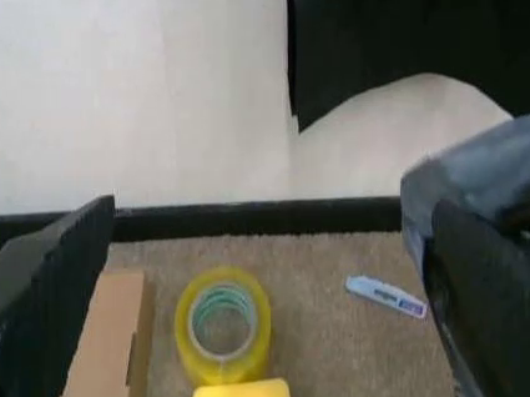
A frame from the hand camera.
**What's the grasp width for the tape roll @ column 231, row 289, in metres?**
Close to 0.117 metres.

